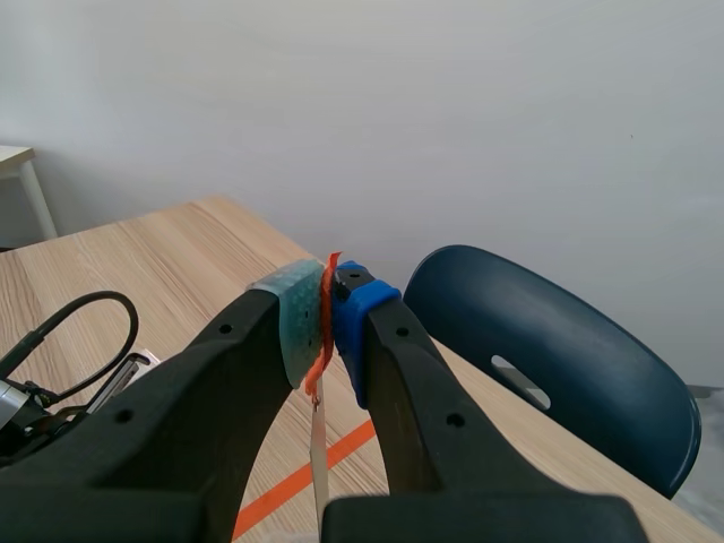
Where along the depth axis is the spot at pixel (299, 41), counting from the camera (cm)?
93.2 cm
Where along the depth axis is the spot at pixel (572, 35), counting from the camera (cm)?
87.5 cm
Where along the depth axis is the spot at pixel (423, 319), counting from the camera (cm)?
70.3 cm
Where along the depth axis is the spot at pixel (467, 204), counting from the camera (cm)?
110.5 cm
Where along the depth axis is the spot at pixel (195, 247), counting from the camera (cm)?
78.8 cm
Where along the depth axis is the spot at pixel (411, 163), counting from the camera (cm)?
106.0 cm
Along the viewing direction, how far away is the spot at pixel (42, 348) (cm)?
56.6 cm
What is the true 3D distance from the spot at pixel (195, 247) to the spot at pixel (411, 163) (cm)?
53.7 cm
